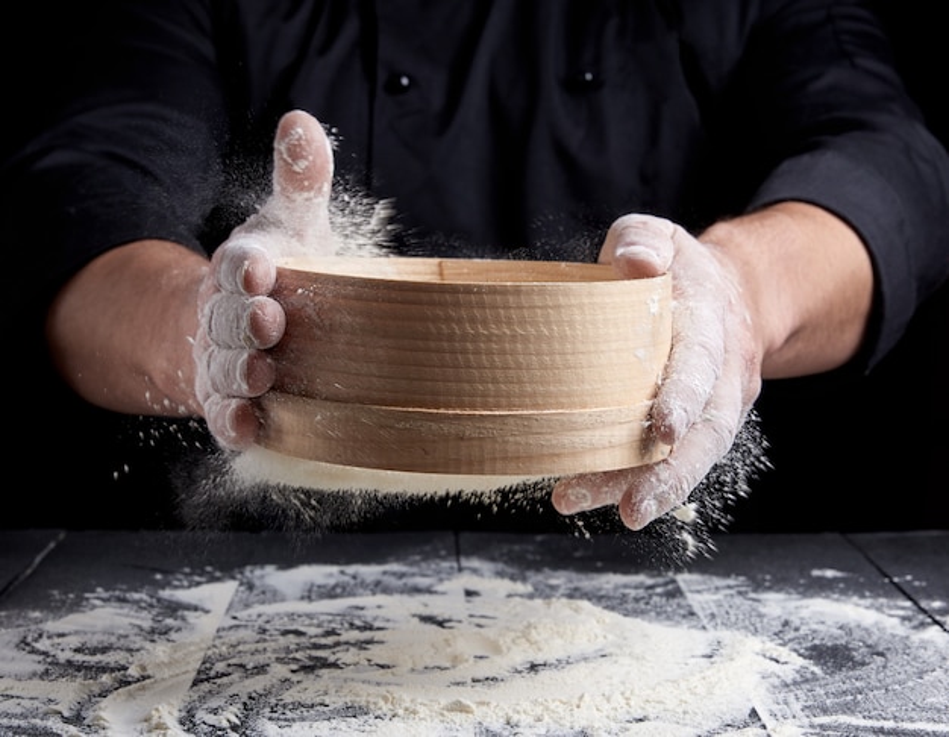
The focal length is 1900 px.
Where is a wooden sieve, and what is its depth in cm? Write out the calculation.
Position in the image: (466, 366)
Opposite edges: (278, 363), (663, 366)
Span in the image = √((663 - 278)² + (366 - 363)²) = 385 px
True span ≈ 16.3 cm
Depth = focal length · true span / span in the image = 1900 · 16.3 / 385 = 80.4 cm
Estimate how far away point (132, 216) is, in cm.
112.5
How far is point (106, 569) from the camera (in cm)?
111.9
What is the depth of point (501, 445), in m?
0.801
